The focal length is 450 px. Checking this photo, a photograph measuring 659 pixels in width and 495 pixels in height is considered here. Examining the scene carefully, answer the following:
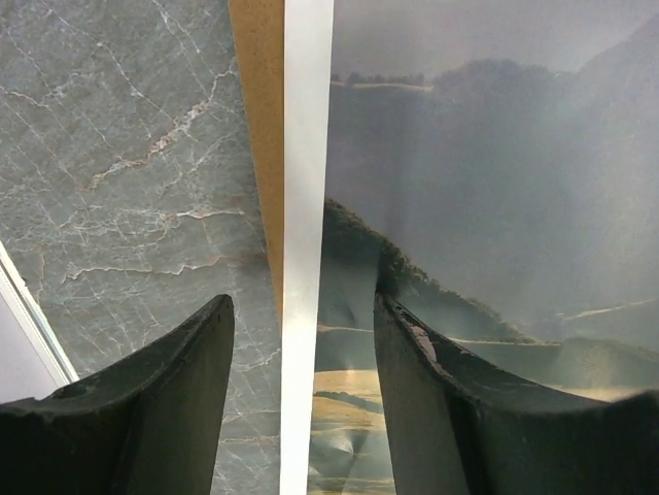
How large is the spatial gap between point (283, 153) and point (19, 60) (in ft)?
0.298

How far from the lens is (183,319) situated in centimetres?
17.8

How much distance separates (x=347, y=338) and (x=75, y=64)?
127 millimetres

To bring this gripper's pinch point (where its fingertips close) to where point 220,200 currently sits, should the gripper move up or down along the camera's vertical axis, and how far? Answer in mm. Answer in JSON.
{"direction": "up", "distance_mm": 35}

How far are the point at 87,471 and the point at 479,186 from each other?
0.364 ft

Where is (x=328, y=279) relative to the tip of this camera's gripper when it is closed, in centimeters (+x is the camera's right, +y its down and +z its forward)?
(0.9, -0.8, 0.2)

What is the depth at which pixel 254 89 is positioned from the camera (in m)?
0.124

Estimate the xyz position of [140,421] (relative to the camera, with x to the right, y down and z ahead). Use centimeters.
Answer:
(-2.8, 2.6, 6.4)

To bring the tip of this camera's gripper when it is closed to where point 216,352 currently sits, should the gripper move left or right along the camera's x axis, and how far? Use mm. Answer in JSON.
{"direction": "left", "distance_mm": 21}

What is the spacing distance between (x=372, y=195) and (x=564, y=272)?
0.061 meters

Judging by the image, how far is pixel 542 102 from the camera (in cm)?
11.2

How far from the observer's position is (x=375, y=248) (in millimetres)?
142

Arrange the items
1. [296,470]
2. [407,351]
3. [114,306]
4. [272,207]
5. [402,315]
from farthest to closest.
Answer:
1. [296,470]
2. [114,306]
3. [272,207]
4. [402,315]
5. [407,351]

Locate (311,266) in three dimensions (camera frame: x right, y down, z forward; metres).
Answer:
(-0.006, 0.006, 0.150)

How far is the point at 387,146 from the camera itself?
12.5cm

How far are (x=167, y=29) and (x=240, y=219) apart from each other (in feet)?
0.198

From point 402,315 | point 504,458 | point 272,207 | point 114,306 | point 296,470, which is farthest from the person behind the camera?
point 296,470

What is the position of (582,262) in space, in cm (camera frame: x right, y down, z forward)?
(7.3, 0.4, 13.1)

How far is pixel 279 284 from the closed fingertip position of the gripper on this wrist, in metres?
0.013

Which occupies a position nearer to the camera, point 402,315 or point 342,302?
point 402,315

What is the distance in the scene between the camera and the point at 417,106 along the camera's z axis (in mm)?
118

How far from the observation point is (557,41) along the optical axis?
0.347 feet

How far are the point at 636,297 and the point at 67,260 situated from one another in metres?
0.201

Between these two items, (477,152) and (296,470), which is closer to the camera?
(477,152)

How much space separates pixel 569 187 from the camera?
0.121 m

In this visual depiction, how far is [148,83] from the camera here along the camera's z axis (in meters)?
0.132

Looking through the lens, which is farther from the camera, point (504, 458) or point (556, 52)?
point (556, 52)
